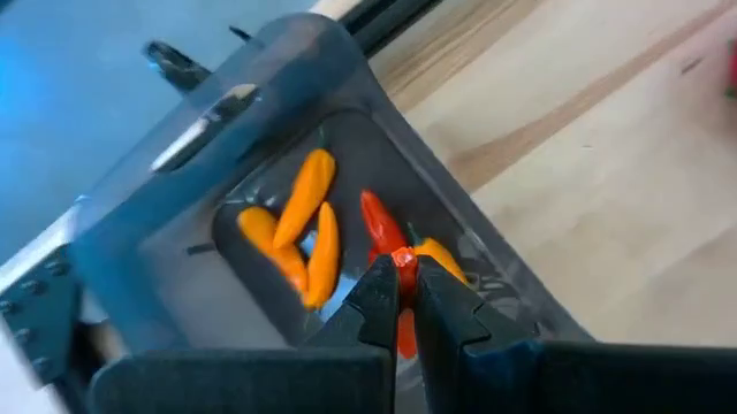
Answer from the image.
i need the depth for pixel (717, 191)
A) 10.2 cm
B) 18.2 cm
B) 18.2 cm
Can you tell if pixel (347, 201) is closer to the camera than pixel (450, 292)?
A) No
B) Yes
A) No
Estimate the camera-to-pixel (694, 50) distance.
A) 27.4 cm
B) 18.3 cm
B) 18.3 cm
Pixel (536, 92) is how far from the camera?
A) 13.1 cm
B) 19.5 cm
B) 19.5 cm
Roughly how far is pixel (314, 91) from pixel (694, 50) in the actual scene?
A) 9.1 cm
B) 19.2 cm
B) 19.2 cm
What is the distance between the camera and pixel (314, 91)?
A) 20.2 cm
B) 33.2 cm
A) 20.2 cm
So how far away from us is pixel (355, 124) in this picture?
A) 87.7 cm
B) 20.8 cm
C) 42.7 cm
B) 20.8 cm
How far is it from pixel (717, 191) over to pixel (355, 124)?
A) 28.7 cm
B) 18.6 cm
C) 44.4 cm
B) 18.6 cm
